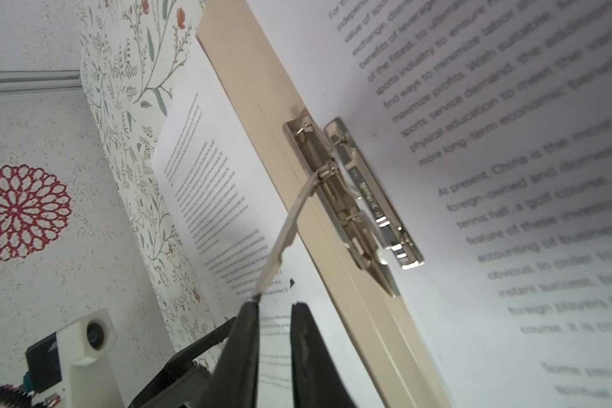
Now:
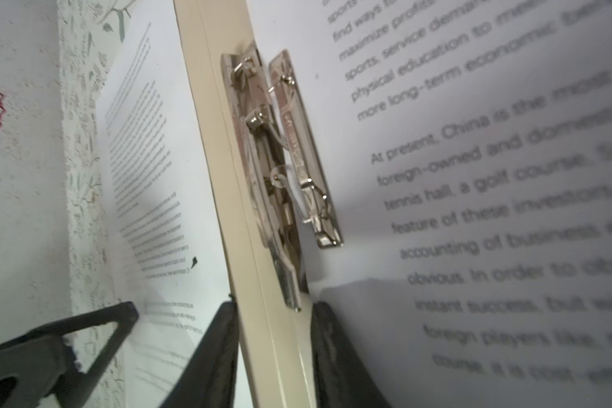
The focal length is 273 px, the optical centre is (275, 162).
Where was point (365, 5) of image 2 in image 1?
[407, 80]
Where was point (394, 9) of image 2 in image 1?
[432, 83]
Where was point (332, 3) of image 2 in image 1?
[377, 80]
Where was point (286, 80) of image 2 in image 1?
[344, 141]
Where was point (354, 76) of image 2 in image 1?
[409, 133]
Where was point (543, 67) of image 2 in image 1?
[560, 118]
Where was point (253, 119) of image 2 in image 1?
[324, 173]
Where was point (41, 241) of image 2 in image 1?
[131, 298]
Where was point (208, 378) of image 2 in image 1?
on the gripper
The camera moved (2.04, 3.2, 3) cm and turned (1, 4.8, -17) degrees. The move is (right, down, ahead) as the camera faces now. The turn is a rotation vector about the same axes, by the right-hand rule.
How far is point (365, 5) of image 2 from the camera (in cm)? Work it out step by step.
In image 1: (407, 80)
Lens distortion: small, but non-square pixels can throw off triangulation
Depth ≈ 8.4 cm
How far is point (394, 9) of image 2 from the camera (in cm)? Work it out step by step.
In image 1: (432, 83)
Lens distortion: small, but non-square pixels can throw off triangulation
Depth ≈ 7.8 cm
